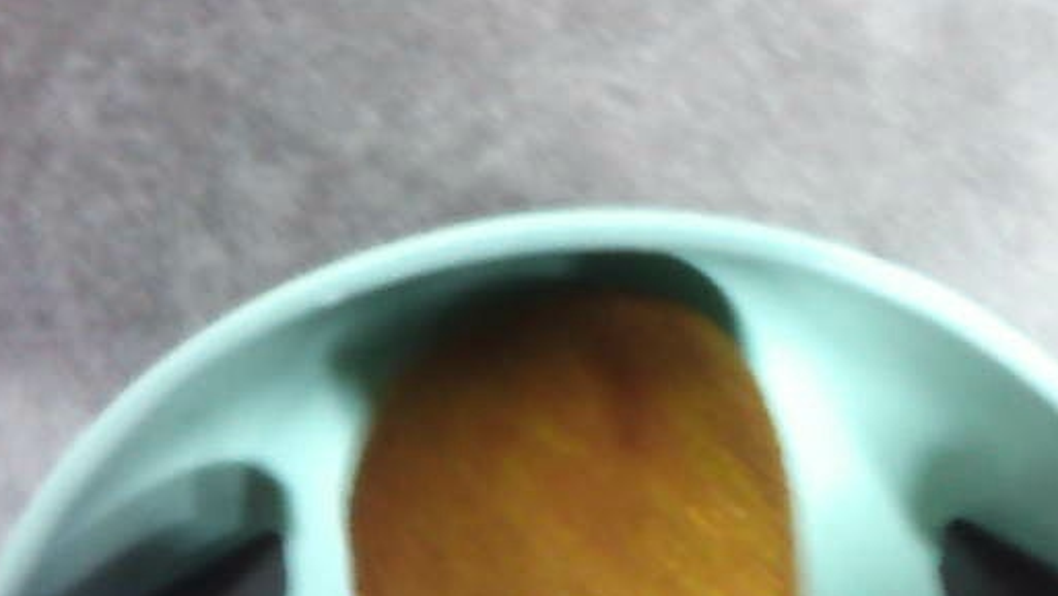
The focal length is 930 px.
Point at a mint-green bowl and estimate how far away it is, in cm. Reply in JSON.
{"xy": [920, 417], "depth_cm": 11.9}
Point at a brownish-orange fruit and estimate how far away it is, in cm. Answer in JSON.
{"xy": [572, 506], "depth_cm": 9.9}
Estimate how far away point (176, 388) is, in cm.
9.8
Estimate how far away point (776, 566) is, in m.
0.107
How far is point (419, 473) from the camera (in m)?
0.101
